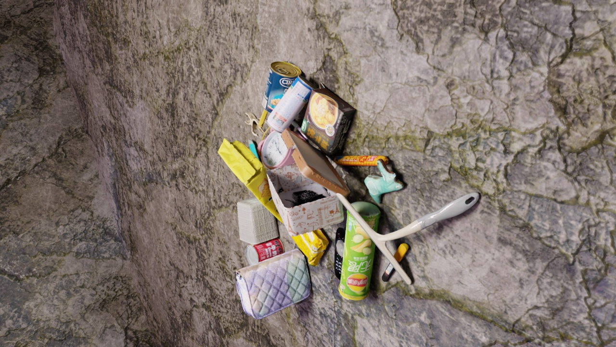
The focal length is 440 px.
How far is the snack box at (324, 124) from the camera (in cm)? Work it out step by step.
Endpoints: (321, 83), (334, 156)
Physical size ≈ 16.7 cm
Size in the image = √((334 − 321)² + (156 − 83)²) = 74 px
Distance from the camera = focal length × physical size / size in the image = 440 × 16.7 / 74 = 99.3 cm
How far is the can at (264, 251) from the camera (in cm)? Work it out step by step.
Endpoints: (246, 257), (281, 242)
Physical size ≈ 10.9 cm
Size in the image = √((281 − 246)² + (257 − 242)²) = 38 px
Distance from the camera = focal length × physical size / size in the image = 440 × 10.9 / 38 = 126.2 cm
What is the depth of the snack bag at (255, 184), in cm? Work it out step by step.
Endpoints: (219, 147), (282, 222)
Physical size ≈ 25.2 cm
Size in the image = √((282 − 219)² + (222 − 147)²) = 98 px
Distance from the camera = focal length × physical size / size in the image = 440 × 25.2 / 98 = 113.1 cm
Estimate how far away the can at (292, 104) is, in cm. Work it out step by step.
Endpoints: (307, 80), (272, 129)
Physical size ≈ 14.1 cm
Size in the image = √((307 − 272)² + (129 − 80)²) = 60 px
Distance from the camera = focal length × physical size / size in the image = 440 × 14.1 / 60 = 103.4 cm
